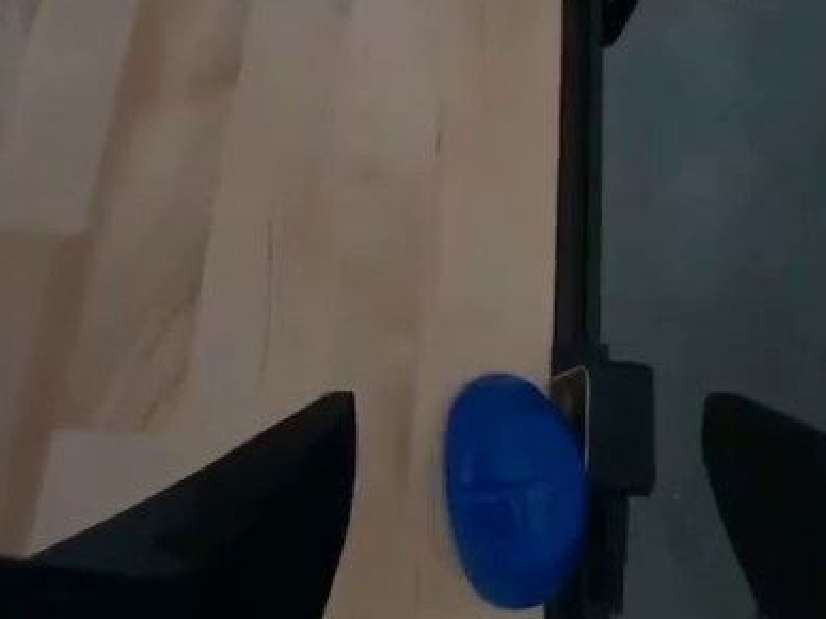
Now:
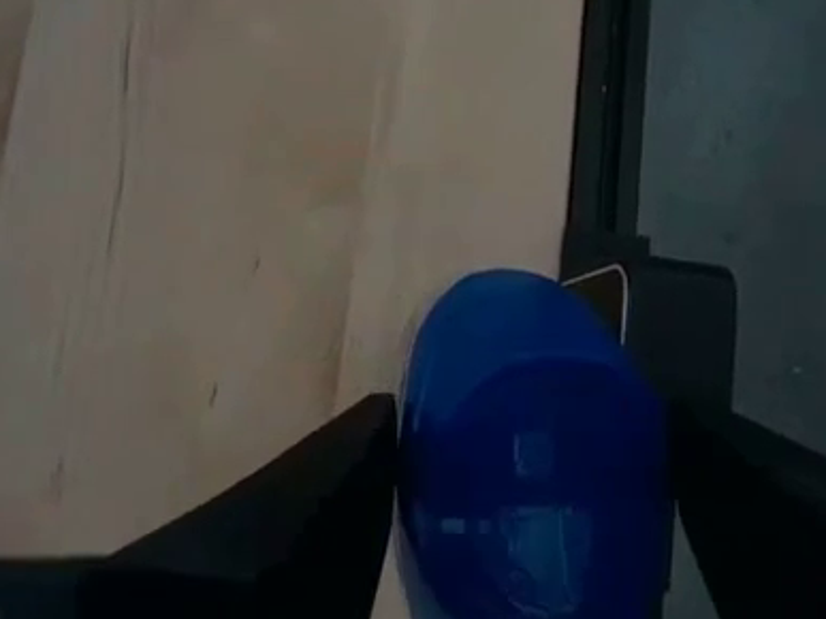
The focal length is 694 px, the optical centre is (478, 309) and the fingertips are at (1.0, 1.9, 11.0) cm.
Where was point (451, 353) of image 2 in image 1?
[466, 428]
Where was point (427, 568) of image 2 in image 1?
[460, 532]
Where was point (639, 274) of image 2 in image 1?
[594, 371]
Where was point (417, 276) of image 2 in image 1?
[452, 375]
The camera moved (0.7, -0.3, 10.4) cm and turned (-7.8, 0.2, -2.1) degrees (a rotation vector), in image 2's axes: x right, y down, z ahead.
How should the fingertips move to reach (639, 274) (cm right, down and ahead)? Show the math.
Same point in image 1: (594, 371)
Lens distortion: small
Without the rotation = (594, 371) rotated by (7.8, -0.2, 2.1) degrees = (591, 280)
Shift in x = 591 - 639 = -48 px
Pixels from centre = 591 - 478 = 113 px
Depth = (focal length × move right - pixels from centre × move ahead) / shift = (694 × 0.7 - 113 × 10.4) / (-48) = (485.8 - 1175.2) / (-48) = -689.4 / (-48) = 14.4 cm
Right of the camera = (x - centre x) × depth / focal length = (639 - 478) × 14.4 / 694 = 3.3 cm
Down from the camera = (y - centre y) × depth / focal length = (274 - 309) × 14.4 / 694 = -0.7 cm
Offset = (right, down, depth) - fingertips = (3.3, -0.7, 14.4) - (1.0, 1.9, 11.0) = (2.3, -2.6, 3.4) cm
Between the fingers? no
